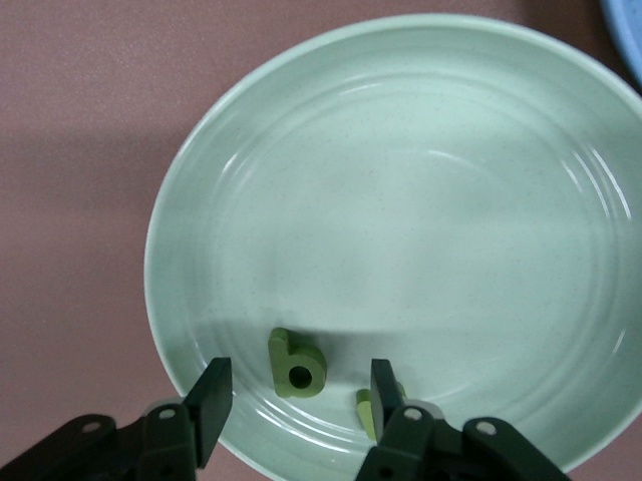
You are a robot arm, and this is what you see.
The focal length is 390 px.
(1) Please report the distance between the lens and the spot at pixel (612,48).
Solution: 134 millimeters.
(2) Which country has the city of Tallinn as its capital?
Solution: Estonia
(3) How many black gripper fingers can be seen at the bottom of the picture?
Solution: Two black gripper fingers are visible.
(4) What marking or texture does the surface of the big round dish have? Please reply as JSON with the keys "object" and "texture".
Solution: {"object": "big round dish", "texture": "glossy with fine speckles"}
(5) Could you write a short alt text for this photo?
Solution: A robot gripper reaches over a pale green plate holding small green pieces, one shaped like a letter b.
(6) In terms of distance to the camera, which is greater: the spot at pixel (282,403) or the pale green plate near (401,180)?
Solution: The spot at pixel (282,403).
